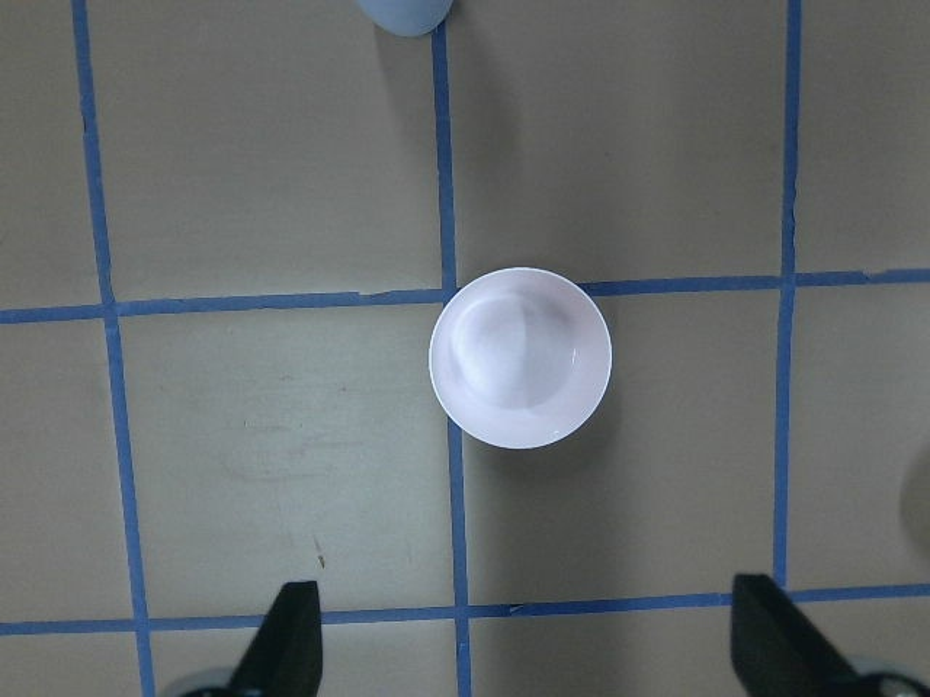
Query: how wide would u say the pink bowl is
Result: Close to 121 millimetres.
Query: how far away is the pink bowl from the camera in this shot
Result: About 476 millimetres.
